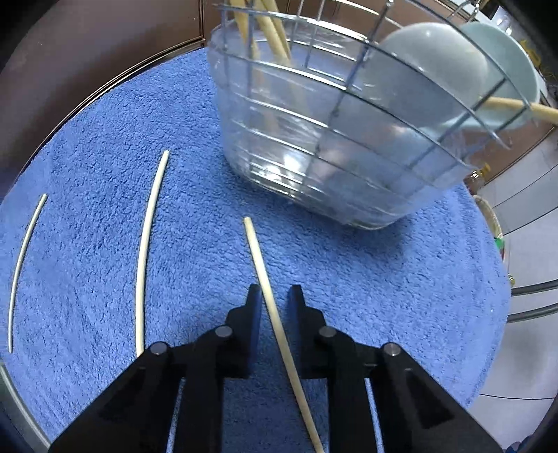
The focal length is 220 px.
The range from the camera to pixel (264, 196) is 13.5 centimeters.
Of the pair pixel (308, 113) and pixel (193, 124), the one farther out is pixel (193, 124).
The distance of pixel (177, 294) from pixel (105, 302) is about 5.4 centimeters.
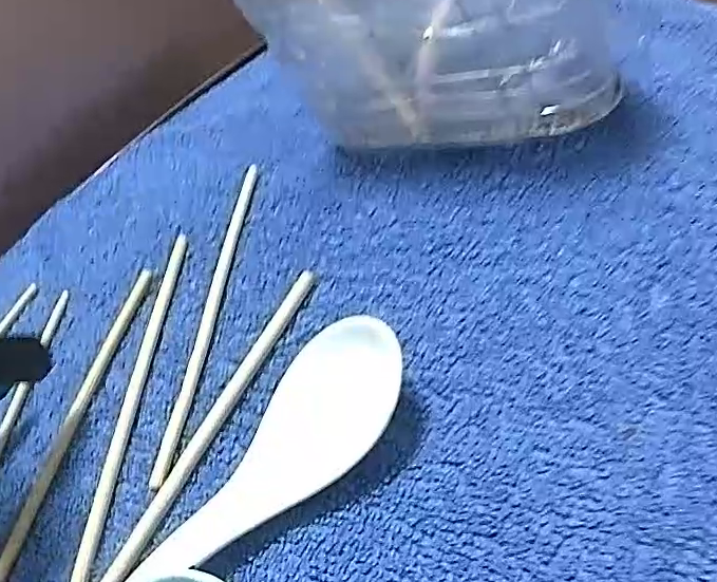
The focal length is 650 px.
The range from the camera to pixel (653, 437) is 15.3 centimeters.
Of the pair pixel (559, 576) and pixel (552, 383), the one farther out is pixel (552, 383).
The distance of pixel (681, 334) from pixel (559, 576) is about 8.1 centimeters.
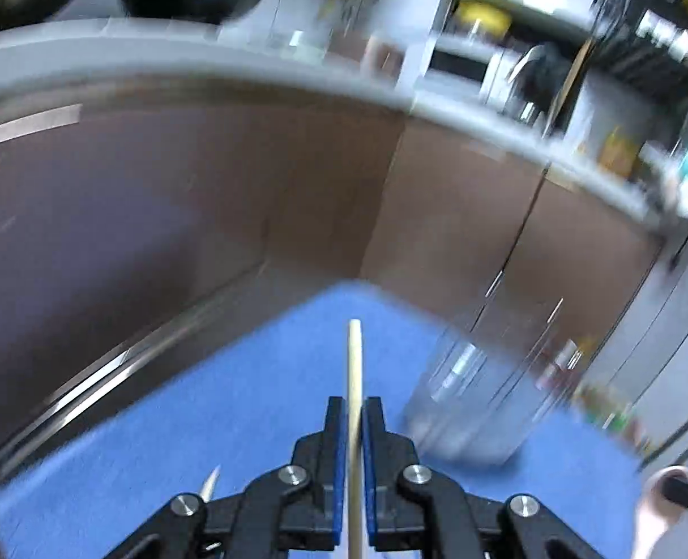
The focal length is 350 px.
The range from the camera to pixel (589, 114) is 107.1 centimeters.
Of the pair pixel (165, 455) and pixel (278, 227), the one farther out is pixel (278, 227).
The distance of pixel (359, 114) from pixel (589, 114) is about 110.1 centimeters.
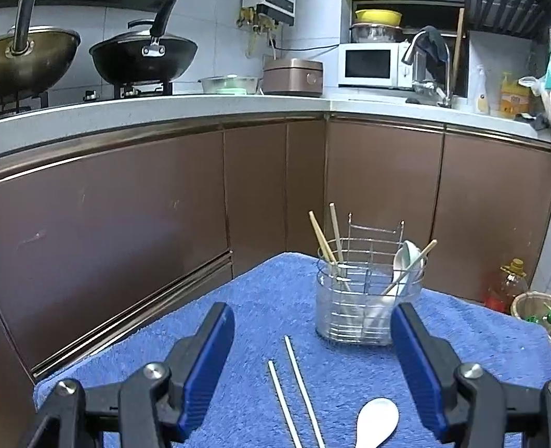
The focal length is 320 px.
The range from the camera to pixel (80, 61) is 81.5 centimeters.
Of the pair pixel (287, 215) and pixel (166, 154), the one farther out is pixel (287, 215).
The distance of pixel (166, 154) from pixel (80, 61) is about 64.8 centimeters.
